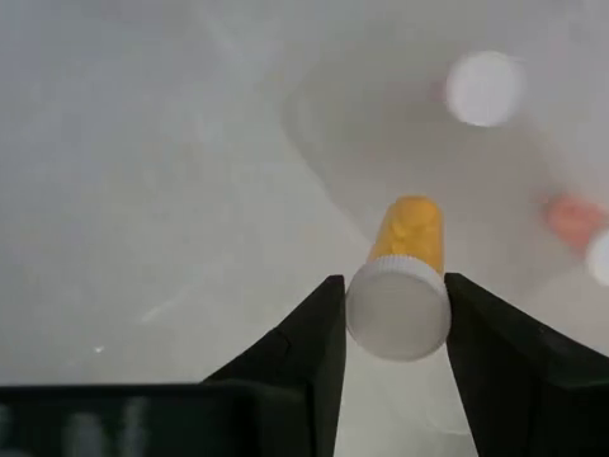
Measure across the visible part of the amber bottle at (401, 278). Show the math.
Real span ≈ 2.3 cm
Opposite edges: (350, 282), (444, 276)
Apparent span = √((444 − 350)² + (282 − 276)²) = 94 px
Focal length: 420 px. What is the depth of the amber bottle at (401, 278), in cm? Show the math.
Distance from the camera = focal length × real span ÷ apparent span = 420 × 2.3 ÷ 94 = 10.3 cm
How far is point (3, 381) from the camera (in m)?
0.303
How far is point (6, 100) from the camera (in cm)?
23.9
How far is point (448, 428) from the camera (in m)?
0.270
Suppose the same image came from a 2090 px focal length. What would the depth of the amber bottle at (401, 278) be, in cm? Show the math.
Distance from the camera = focal length × real span ÷ apparent span = 2090 × 2.3 ÷ 94 = 51.1 cm
